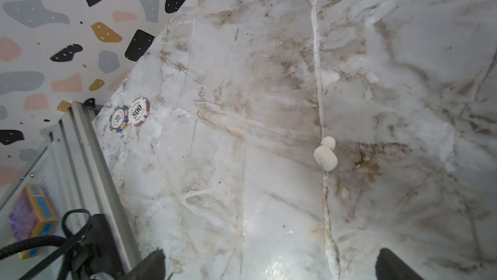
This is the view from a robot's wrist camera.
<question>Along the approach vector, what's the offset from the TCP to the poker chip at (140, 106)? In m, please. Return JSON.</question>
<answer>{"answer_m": 0.229}</answer>
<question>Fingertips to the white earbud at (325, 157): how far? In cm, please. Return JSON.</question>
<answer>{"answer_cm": 10.3}</answer>
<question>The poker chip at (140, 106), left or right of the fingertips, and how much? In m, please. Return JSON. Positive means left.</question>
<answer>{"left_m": 0.189}</answer>
